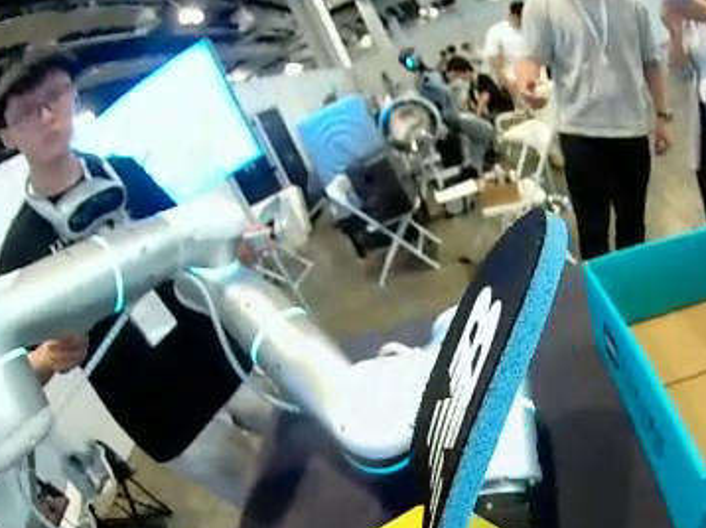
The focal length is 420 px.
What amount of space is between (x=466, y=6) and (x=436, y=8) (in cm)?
47.5

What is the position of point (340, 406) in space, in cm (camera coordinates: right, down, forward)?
(-1.5, 13.7, 38.8)

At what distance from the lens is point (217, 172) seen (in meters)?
1.838

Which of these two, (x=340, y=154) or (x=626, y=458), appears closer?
(x=626, y=458)

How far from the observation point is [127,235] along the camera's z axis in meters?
0.485

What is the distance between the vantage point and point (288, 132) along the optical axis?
5.406 m

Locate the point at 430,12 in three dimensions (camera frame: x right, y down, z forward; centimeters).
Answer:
(99.9, -427.1, 596.4)

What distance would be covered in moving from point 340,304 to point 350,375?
2640mm

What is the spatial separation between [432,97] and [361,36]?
4.181 m

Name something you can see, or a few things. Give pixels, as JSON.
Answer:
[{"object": "insole", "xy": [474, 367]}]

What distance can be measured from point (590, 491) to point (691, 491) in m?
0.157

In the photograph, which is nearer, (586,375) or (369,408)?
(369,408)

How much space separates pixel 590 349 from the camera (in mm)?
559

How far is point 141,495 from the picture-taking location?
2045mm

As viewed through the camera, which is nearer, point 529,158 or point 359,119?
point 529,158

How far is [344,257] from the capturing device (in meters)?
3.836

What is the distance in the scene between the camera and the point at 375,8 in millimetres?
6180

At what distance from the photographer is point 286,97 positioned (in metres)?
5.650
